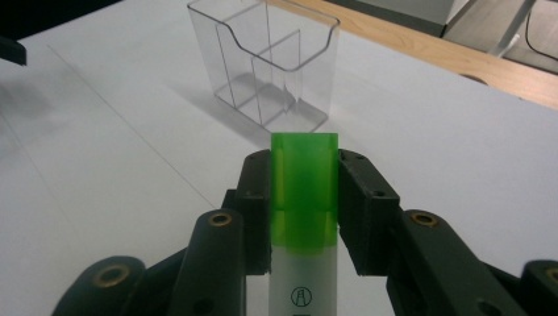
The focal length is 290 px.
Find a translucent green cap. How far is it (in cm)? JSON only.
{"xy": [303, 152], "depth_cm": 9.3}
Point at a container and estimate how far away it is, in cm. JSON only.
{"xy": [246, 29], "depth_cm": 26.4}
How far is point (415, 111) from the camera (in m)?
0.296
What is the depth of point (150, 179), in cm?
26.2
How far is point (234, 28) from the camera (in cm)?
25.5
